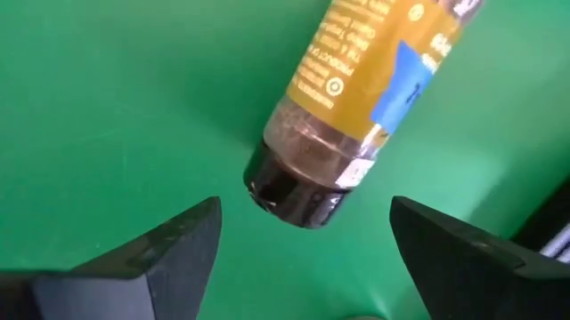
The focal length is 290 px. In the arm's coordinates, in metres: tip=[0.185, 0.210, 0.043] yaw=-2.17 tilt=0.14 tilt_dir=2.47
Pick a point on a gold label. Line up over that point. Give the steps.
Gold label: pixel (341, 80)
Where the gripper would land: (311, 202)
Offset right in the image ≈ 0.008 m
Offset up in the image ≈ 0.044 m
Image right, in the arm's axes = (cos(yaw), sin(yaw)) = (cos(-2.17), sin(-2.17)) = (-0.564, -0.826)
Image up, in the arm's axes = (-sin(yaw), cos(yaw)) = (0.826, -0.564)
Move = offset right × image right + offset up × image up = 0.008 × (-0.564, -0.826) + 0.044 × (0.826, -0.564) = (0.032, -0.031) m
New position = tip + move = (0.185, 0.210) + (0.032, -0.031) = (0.217, 0.179) m
Distance to move = √(0.032² + (-0.031)²) = 0.045 m
Lined up before moving (within 0.02 m)? 0.045 ≥ 0.02, so no
